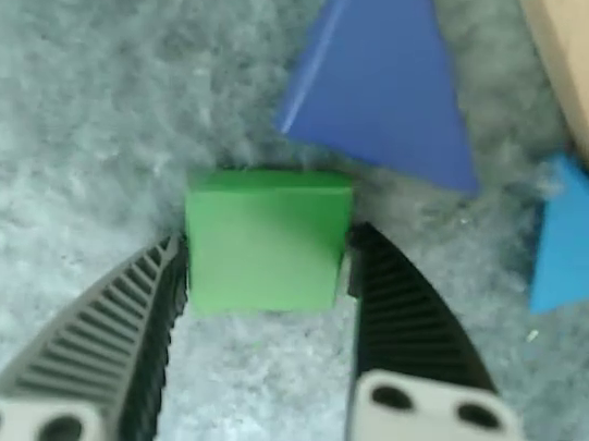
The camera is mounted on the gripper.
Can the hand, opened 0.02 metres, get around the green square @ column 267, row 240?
nope
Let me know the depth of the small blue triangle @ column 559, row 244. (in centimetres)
11.7 centimetres
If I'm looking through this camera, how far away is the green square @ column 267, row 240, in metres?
0.110 metres
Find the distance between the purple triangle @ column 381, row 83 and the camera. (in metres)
0.095 metres
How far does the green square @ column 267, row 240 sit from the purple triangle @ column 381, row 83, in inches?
1.6 inches
